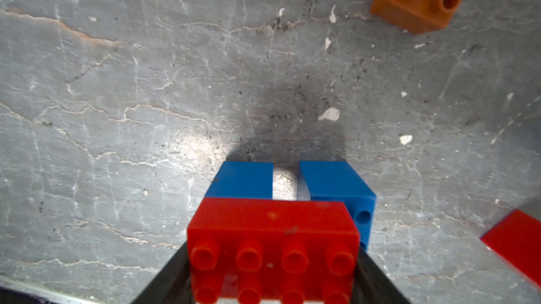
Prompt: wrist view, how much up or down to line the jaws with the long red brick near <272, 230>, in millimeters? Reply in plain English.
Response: Just 30 mm up.

